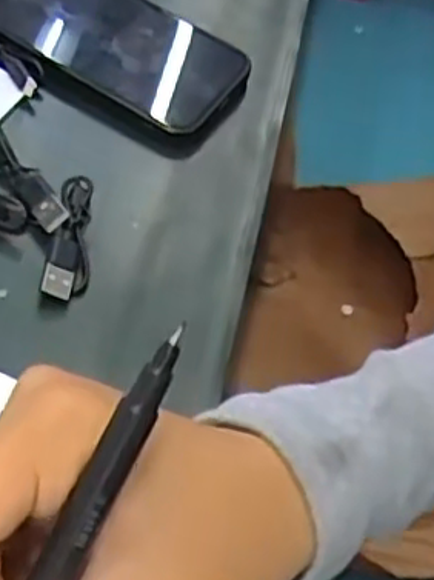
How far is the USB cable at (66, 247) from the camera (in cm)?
38.2
